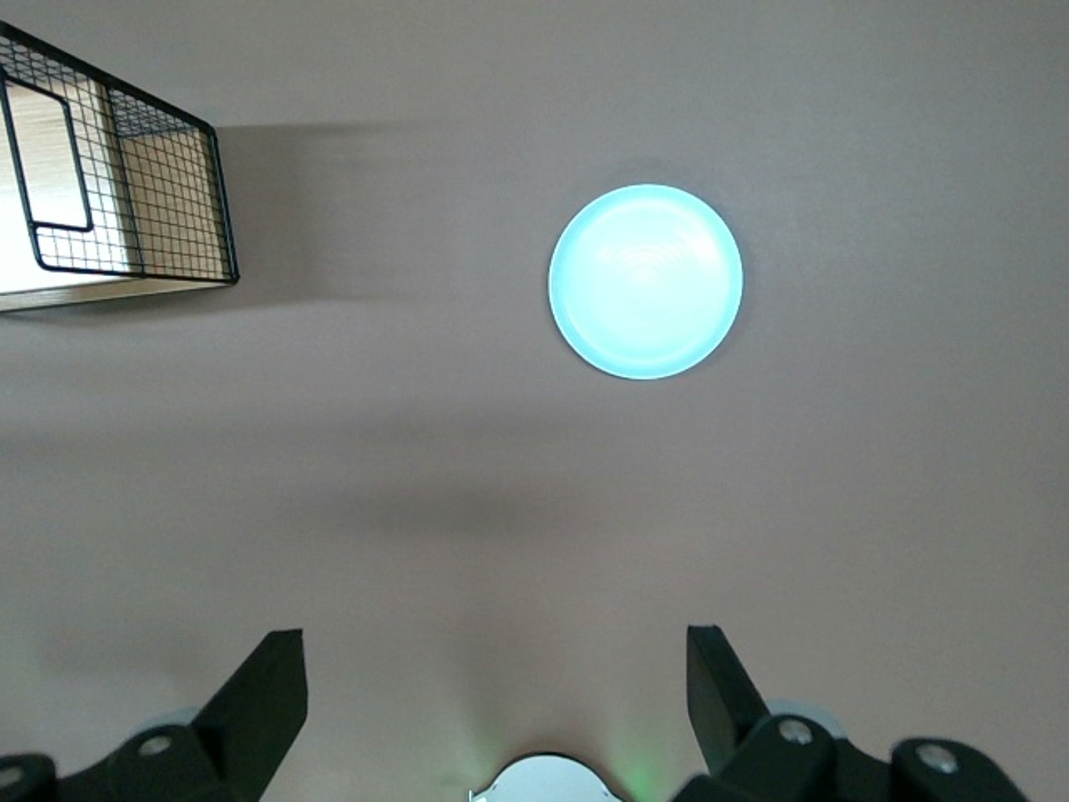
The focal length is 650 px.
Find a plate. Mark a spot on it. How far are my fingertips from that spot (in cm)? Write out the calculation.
Where the fingertips would meet: at (496, 639), depth ≈ 16.4 cm
Plate: at (647, 281), depth ≈ 63.3 cm
Forward = object depth - fingertip depth = 63.3 - 16.4 = 46.9 cm
Right of the fingertips ≈ 11.7 cm
Down from the fingertips ≈ -17.9 cm
Distance = √(forward² + right² + down²) = √(46.9² + 11.7² + (-17.9)²) = 51.5 cm
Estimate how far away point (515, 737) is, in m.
0.72
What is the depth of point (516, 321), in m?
0.65
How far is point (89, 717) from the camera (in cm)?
76.7
